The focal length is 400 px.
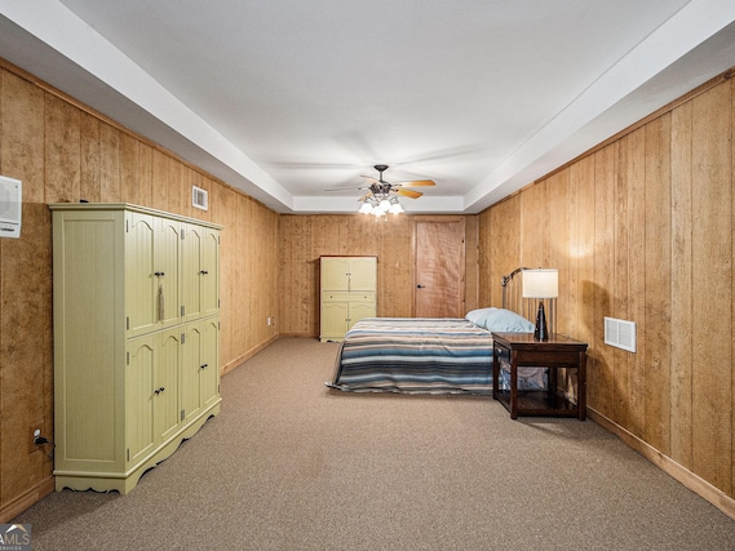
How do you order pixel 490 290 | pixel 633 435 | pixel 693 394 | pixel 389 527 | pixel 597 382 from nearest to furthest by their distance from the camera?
pixel 389 527
pixel 693 394
pixel 633 435
pixel 597 382
pixel 490 290

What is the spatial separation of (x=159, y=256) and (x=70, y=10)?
1.33 meters

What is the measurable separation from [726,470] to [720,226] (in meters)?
1.28

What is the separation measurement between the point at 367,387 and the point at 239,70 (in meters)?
3.00

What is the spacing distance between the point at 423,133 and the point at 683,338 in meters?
2.58

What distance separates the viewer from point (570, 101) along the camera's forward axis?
3046mm

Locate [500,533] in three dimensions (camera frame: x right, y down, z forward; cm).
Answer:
(63, 123, 190)

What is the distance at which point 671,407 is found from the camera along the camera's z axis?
251cm

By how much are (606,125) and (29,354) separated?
3912 millimetres

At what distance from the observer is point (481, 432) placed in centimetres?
308

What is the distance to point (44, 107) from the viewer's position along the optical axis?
2.24 metres

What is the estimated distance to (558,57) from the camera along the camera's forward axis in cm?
242

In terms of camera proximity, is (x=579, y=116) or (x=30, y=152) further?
(x=579, y=116)

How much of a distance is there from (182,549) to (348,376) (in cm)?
239

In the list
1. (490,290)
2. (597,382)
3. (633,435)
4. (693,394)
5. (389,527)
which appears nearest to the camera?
(389,527)

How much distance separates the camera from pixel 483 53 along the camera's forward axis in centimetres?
237

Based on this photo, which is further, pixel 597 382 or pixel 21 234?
pixel 597 382

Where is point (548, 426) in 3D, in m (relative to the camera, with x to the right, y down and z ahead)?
(1.45, 1.21, 3.22)

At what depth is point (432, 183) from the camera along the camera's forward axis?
425 centimetres

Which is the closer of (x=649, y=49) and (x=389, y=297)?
(x=649, y=49)

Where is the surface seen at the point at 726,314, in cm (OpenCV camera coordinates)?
(188, 20, 211)

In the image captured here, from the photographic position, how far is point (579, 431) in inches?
123

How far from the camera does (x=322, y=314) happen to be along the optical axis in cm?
695
